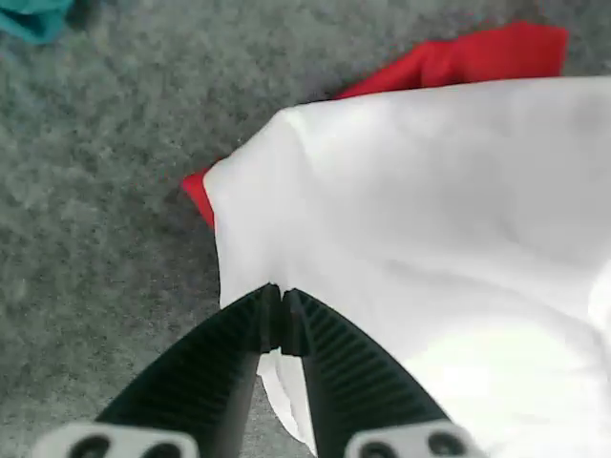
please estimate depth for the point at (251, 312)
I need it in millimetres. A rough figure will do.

approximately 119 millimeters

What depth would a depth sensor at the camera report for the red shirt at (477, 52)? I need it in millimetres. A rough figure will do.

approximately 162 millimeters

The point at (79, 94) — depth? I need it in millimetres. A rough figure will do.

approximately 155 millimeters

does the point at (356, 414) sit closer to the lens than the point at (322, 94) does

yep

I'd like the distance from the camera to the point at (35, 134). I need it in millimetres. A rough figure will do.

approximately 158 millimeters

